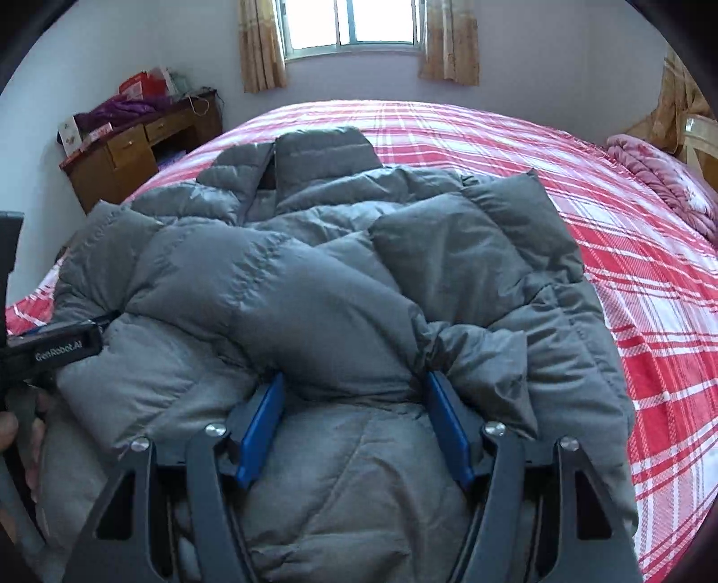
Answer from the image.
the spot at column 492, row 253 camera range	0.128 metres
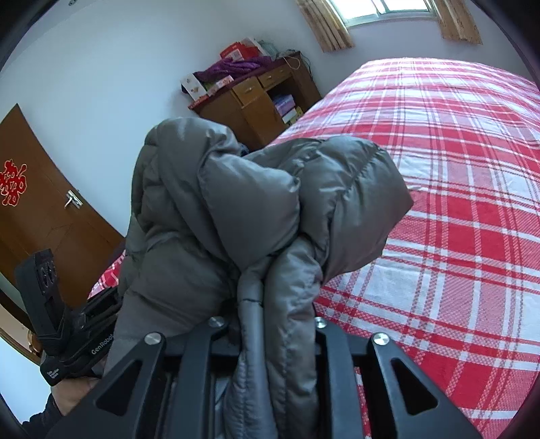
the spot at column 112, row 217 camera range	1.303 metres
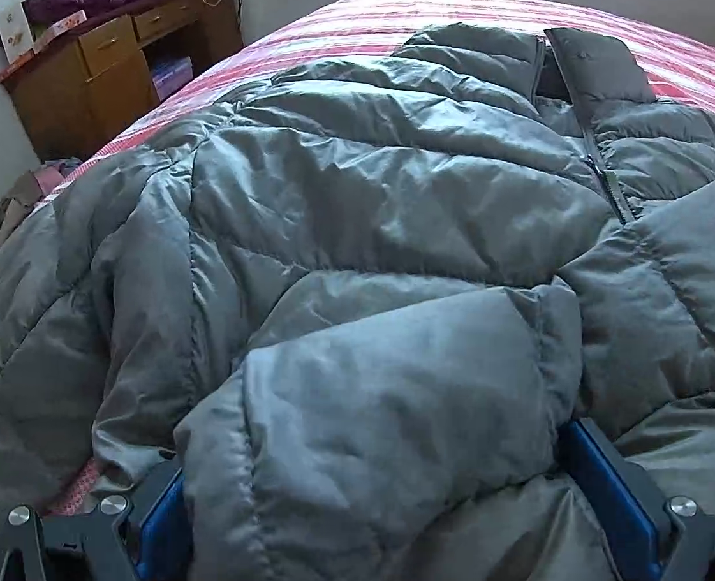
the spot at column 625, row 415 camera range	0.078 metres
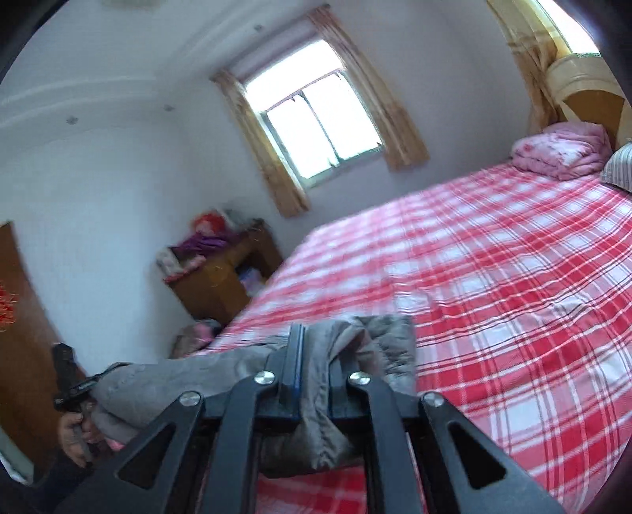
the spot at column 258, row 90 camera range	2.024 metres
